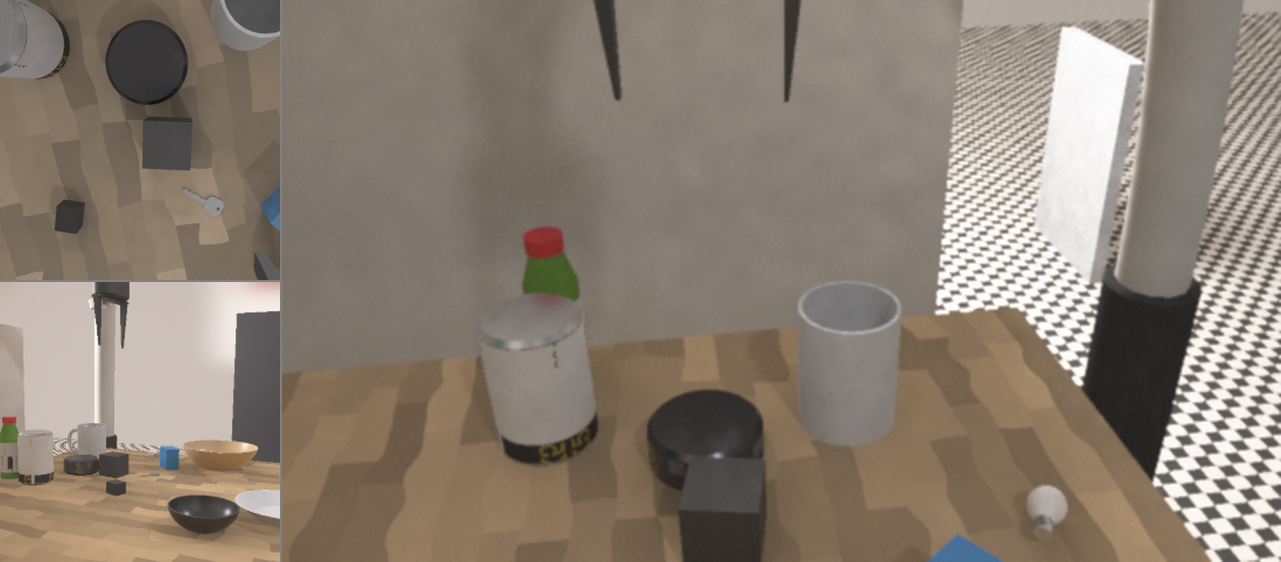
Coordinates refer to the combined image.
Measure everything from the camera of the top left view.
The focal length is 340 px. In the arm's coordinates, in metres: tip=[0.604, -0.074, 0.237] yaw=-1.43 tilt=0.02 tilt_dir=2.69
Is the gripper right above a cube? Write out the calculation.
Cube: pixel (167, 143)
Spot straight below the gripper: (166, 137)
Error right in the image ≈ 0.001 m
Error up in the image ≈ -0.006 m
Image right, in the arm's axes = (cos(yaw), sin(yaw)) = (cos(-1.43), sin(-1.43)) = (0.140, -0.990)
Image up, in the arm's axes = (-sin(yaw), cos(yaw)) = (0.990, 0.140)
Move = error right × image right + error up × image up = 0.001 × (0.140, -0.990) + (-0.006) × (0.990, 0.140) = (-0.006, -0.002) m
New position = tip + move = (0.604, -0.074) + (-0.006, -0.002) = (0.598, -0.076) m
Distance to move = √((-0.006)² + (-0.002)²) = 0.006 m
Lined up (within 0.02 m)? 0.006 < 0.02, so yes
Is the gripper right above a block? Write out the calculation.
Block: pixel (69, 216)
Spot straight below the gripper: (166, 137)
Error right in the image ≈ -0.113 m
Error up in the image ≈ -0.097 m
Image right, in the arm's axes = (cos(yaw), sin(yaw)) = (cos(-1.43), sin(-1.43)) = (0.140, -0.990)
Image up, in the arm's axes = (-sin(yaw), cos(yaw)) = (0.990, 0.140)
Move = error right × image right + error up × image up = -0.113 × (0.140, -0.990) + (-0.097) × (0.990, 0.140) = (-0.112, 0.098) m
New position = tip + move = (0.604, -0.074) + (-0.112, 0.098) = (0.492, 0.024) m
Distance to move = √((-0.112)² + 0.098²) = 0.149 m
Lined up (within 0.02 m)? 0.149 ≥ 0.02, so no
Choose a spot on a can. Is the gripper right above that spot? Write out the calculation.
Can: pixel (146, 62)
Spot straight below the gripper: (166, 137)
Error right in the image ≈ -0.022 m
Error up in the image ≈ 0.074 m
Image right, in the arm's axes = (cos(yaw), sin(yaw)) = (cos(-1.43), sin(-1.43)) = (0.140, -0.990)
Image up, in the arm's axes = (-sin(yaw), cos(yaw)) = (0.990, 0.140)
Move = error right × image right + error up × image up = -0.022 × (0.140, -0.990) + 0.074 × (0.990, 0.140) = (0.070, 0.032) m
New position = tip + move = (0.604, -0.074) + (0.070, 0.032) = (0.674, -0.042) m
Distance to move = √(0.070² + 0.032²) = 0.077 m
Lined up (within 0.02 m)? 0.077 ≥ 0.02, so no
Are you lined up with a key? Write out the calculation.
Key: pixel (207, 203)
Spot straight below the gripper: (166, 137)
Error right in the image ≈ 0.046 m
Error up in the image ≈ -0.085 m
Image right, in the arm's axes = (cos(yaw), sin(yaw)) = (cos(-1.43), sin(-1.43)) = (0.140, -0.990)
Image up, in the arm's axes = (-sin(yaw), cos(yaw)) = (0.990, 0.140)
Move = error right × image right + error up × image up = 0.046 × (0.140, -0.990) + (-0.085) × (0.990, 0.140) = (-0.078, -0.057) m
New position = tip + move = (0.604, -0.074) + (-0.078, -0.057) = (0.526, -0.131) m
Distance to move = √((-0.078)² + (-0.057)²) = 0.097 m
Lined up (within 0.02 m)? 0.097 ≥ 0.02, so no
